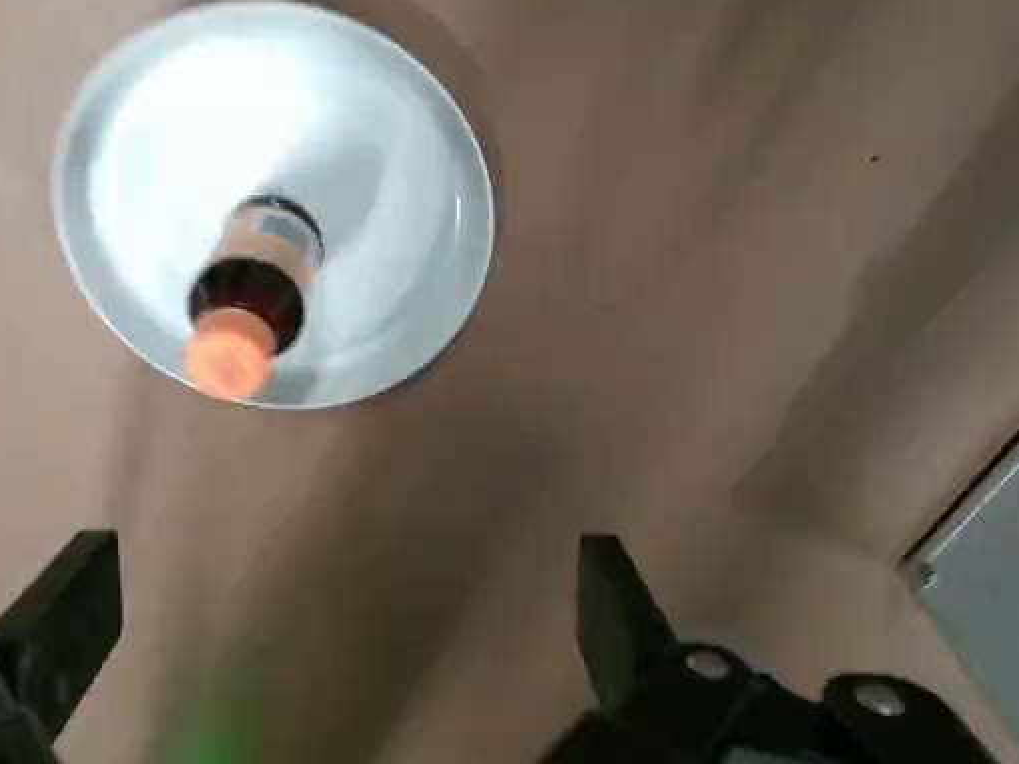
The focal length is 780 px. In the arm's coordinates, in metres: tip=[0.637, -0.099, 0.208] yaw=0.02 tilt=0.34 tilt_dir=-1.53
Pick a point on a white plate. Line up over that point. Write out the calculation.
White plate: at (241, 97)
Where the gripper would land: (378, 197)
Offset right in the picture ≈ -0.055 m
Offset up in the picture ≈ 0.045 m
Picture right, in the arm's axes = (cos(yaw), sin(yaw)) = (cos(0.02), sin(0.02)) = (1.000, 0.020)
Picture up, in the arm's axes = (-sin(yaw), cos(yaw)) = (-0.020, 1.000)
Move = offset right · picture right + offset up · picture up = -0.055 · (1.000, 0.020) + 0.045 · (-0.020, 1.000) = (-0.056, 0.044) m
Goal = tip + move = (0.637, -0.099) + (-0.056, 0.044) = (0.581, -0.055) m
Distance to move = √((-0.056)² + 0.044²) = 0.071 m
Lined up to begin with (within 0.02 m)? 0.071 ≥ 0.02, so no
